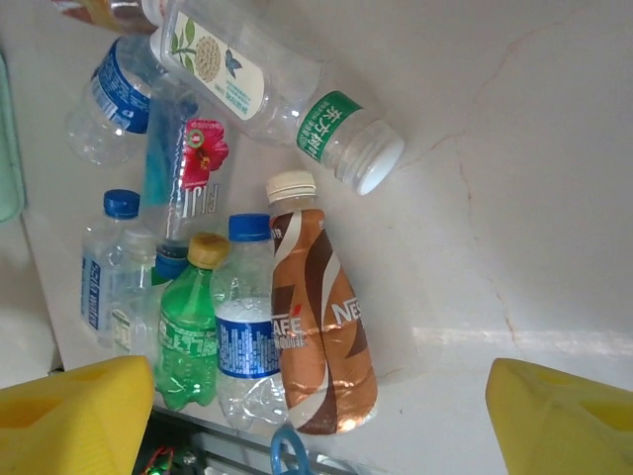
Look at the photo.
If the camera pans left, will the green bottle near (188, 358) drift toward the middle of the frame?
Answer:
yes
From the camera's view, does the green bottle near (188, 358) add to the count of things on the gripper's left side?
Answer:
yes
